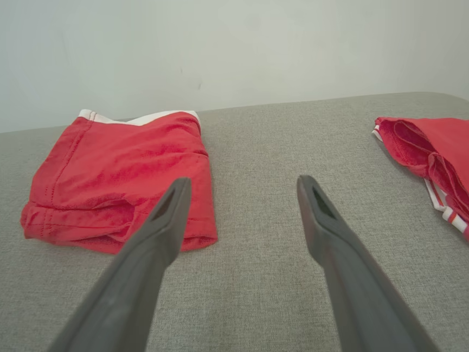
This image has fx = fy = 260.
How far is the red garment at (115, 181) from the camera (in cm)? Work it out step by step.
Actual size ≈ 15.1 cm
Edges: (32, 181), (210, 183)
Apparent size = √((210 - 32)² + (183 - 181)²) = 178 px
Distance = focal length × actual size / apparent size = 260 × 15.1 / 178 = 22.1 cm
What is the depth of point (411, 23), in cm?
54.1
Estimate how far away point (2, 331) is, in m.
0.18
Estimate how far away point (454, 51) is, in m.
0.57
